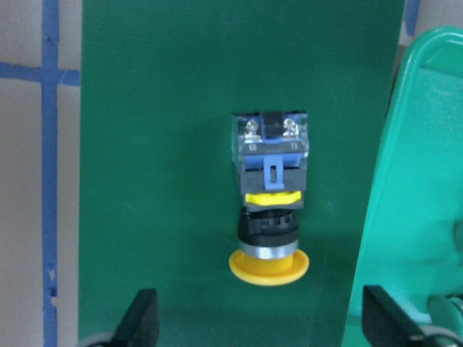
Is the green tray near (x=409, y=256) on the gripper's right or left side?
Right
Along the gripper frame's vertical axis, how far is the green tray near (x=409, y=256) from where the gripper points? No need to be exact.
20 mm down
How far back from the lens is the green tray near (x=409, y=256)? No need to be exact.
268 mm
